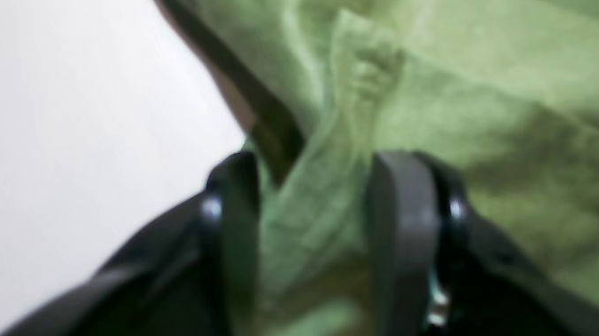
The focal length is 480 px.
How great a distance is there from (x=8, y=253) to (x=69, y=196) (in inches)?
1.11

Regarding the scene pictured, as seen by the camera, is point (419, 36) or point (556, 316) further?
point (419, 36)

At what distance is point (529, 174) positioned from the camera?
155 mm

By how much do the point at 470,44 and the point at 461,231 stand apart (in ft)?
0.324

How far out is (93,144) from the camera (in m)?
0.170

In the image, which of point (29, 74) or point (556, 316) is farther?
point (29, 74)

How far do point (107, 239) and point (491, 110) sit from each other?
0.134 meters

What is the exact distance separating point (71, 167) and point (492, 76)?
0.474 ft

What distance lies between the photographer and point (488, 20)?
0.168 metres

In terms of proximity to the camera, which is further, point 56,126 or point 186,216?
point 56,126

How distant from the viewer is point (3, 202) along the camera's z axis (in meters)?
0.168

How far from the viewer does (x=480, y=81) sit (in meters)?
0.158

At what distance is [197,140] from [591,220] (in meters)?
0.136

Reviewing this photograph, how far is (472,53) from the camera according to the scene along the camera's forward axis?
0.163 metres

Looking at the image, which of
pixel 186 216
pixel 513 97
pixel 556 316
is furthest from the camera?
pixel 513 97

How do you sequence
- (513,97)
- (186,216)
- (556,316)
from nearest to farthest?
1. (556,316)
2. (186,216)
3. (513,97)

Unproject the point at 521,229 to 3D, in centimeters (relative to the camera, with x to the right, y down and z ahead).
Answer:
(7.3, 2.1, 15.5)

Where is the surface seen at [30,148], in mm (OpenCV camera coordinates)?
(-92, -6, 170)

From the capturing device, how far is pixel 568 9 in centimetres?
17.1

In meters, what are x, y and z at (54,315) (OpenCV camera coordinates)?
(-0.034, 0.021, 0.067)

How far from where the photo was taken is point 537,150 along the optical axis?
15.5 cm

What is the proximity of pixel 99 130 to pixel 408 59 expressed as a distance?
10.7cm

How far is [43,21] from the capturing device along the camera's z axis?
0.177m
